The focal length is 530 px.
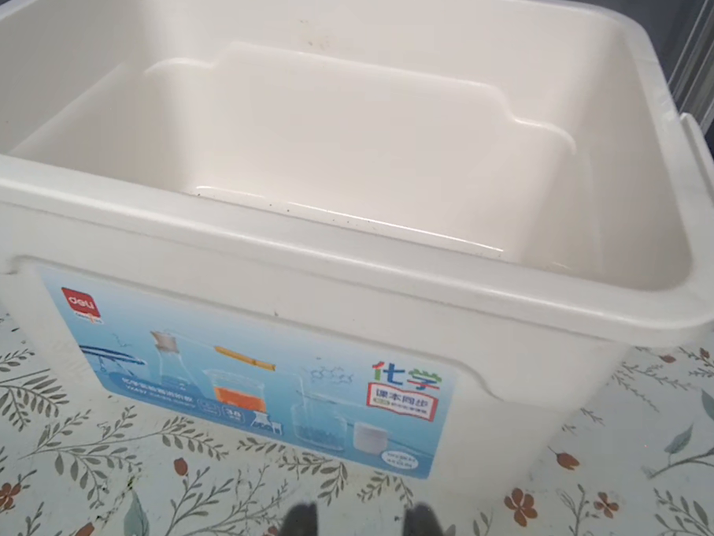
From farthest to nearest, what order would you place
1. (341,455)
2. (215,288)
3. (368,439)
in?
(341,455), (368,439), (215,288)

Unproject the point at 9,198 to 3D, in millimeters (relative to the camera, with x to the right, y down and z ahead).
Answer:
(-115, -22, 175)

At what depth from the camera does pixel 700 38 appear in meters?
0.48

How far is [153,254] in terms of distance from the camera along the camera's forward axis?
19.3cm

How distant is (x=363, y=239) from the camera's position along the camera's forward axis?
159 mm

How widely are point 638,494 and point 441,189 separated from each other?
21.5 cm

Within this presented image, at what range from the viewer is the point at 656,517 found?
0.28 m

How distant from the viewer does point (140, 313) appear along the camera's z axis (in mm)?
230

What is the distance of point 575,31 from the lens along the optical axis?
30.4 cm

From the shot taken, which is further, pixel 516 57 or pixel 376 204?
pixel 376 204

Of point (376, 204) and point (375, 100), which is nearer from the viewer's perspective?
point (375, 100)

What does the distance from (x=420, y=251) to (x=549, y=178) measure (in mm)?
227

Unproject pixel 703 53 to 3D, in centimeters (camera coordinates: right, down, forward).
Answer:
(33.0, -19.2, 48.9)

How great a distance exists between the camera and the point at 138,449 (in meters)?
0.30

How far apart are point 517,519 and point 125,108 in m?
0.33

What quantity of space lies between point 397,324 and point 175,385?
13.8 cm

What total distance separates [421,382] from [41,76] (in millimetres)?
249

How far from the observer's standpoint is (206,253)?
0.18 m

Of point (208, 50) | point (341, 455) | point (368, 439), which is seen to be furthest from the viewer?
point (208, 50)

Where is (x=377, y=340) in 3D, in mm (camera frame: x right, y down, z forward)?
(7, 24, 199)

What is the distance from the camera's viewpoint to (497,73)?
1.084 ft

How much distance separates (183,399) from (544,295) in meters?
0.20

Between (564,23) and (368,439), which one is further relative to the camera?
(564,23)
